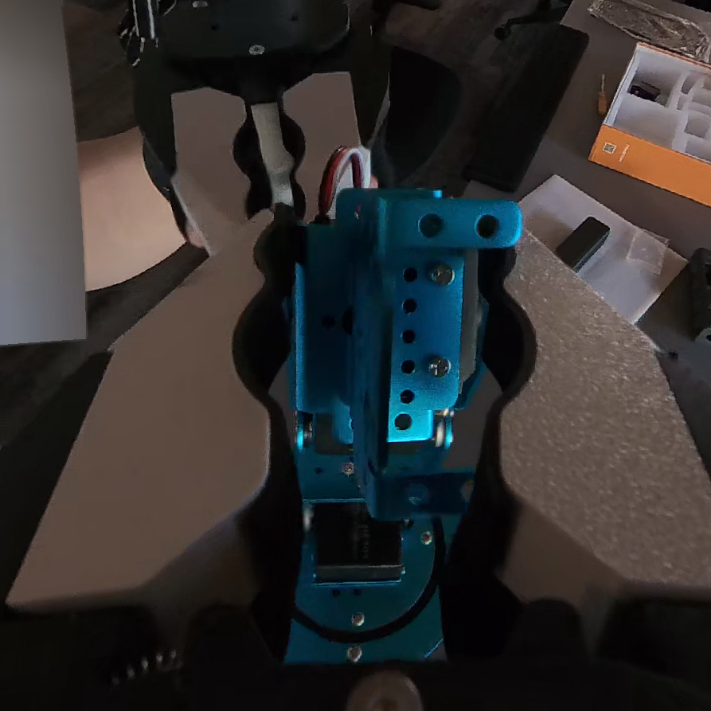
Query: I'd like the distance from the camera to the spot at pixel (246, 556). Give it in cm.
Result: 7.5 centimeters.
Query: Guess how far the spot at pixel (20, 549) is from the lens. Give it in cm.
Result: That's 7.2 centimeters.
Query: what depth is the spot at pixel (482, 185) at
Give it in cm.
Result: Maybe 110.0 centimeters.
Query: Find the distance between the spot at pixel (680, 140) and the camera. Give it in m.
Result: Maybe 1.093 meters.
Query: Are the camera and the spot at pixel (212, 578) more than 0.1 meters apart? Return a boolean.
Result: False
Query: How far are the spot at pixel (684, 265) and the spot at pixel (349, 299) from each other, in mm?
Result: Around 1056 millimeters, point to point.
